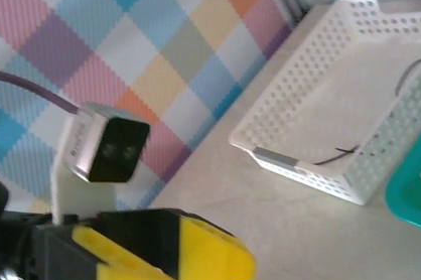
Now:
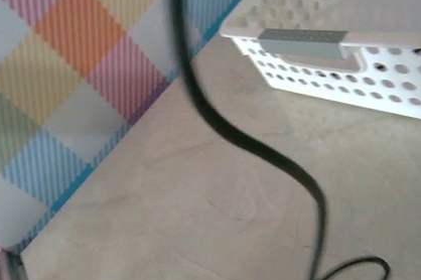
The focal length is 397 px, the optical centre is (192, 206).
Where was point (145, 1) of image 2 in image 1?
[172, 96]
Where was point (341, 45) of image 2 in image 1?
[295, 167]
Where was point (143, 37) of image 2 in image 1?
[171, 120]
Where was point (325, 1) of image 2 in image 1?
[294, 112]
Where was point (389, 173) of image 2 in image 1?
[326, 229]
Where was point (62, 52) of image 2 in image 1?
hidden
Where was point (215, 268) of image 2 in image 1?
out of view
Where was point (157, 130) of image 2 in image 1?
[186, 189]
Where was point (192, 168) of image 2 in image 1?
[214, 219]
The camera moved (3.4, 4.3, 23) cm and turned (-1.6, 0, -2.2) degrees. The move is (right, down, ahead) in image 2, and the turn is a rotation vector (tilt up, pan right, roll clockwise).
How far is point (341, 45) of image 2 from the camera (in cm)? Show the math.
In image 1: (295, 167)
Lens distortion: small
Without the rotation = (295, 167) rotated by (1.6, 0, 2.2) degrees = (297, 160)
Shift in y = 160 − 45 = 115 px
Pixels from centre = 160 − 206 = -46 px
Depth = (focal length × move down − pixels from centre × move ahead) ÷ shift = (397 × 4.3 − (-46) × 23) ÷ 115 = (1707.1 − (-1058)) ÷ 115 = 2765.1 ÷ 115 = 24.0 cm
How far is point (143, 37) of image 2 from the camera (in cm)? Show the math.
In image 1: (171, 120)
Lens distortion: small
Without the rotation = (171, 120) rotated by (1.6, 0, 2.2) degrees = (174, 108)
Shift in y = 108 − 37 = 71 px
Pixels from centre = 108 − 206 = -98 px
Depth = (focal length × move down − pixels from centre × move ahead) ÷ shift = (397 × 4.3 − (-98) × 23) ÷ 71 = (1707.1 − (-2254)) ÷ 71 = 3961.1 ÷ 71 = 55.8 cm
